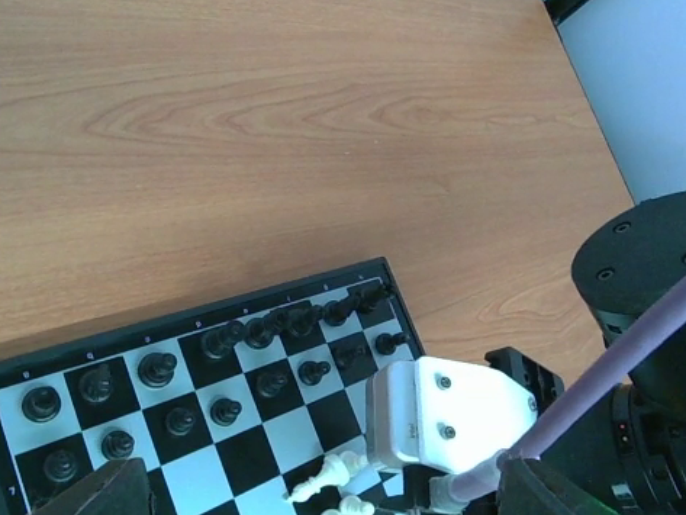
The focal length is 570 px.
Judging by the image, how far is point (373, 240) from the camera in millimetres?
449

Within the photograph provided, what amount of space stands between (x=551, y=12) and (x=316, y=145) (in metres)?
0.525

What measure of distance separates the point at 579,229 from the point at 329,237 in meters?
0.314

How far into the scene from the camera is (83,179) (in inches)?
13.49

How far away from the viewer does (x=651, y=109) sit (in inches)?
28.71

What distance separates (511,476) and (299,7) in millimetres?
484

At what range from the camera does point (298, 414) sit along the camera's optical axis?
343 mm

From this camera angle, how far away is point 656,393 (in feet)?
0.651

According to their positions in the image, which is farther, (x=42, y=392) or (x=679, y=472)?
(x=42, y=392)

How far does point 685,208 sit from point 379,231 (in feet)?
0.895

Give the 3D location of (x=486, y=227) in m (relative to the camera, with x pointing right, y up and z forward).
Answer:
(0.131, 0.027, 0.527)

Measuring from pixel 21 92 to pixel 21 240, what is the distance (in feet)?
0.320

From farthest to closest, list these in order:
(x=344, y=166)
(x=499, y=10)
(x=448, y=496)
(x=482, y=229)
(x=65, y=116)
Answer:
1. (x=499, y=10)
2. (x=482, y=229)
3. (x=344, y=166)
4. (x=65, y=116)
5. (x=448, y=496)

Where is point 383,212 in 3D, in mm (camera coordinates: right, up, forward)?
(32, 36, 465)

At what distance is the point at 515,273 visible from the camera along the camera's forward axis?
52.5cm

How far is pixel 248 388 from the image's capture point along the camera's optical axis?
1.092 ft

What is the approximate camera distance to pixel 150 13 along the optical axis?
1.359 feet

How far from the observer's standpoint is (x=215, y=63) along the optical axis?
1.409ft

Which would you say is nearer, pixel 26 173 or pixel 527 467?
pixel 527 467

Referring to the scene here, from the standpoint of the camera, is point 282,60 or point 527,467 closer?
point 527,467

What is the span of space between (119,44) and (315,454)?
30.4 centimetres

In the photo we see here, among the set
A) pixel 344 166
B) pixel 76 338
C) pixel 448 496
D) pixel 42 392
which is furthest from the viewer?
pixel 344 166

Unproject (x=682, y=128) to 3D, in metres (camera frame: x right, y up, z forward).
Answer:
(0.410, 0.155, 0.705)
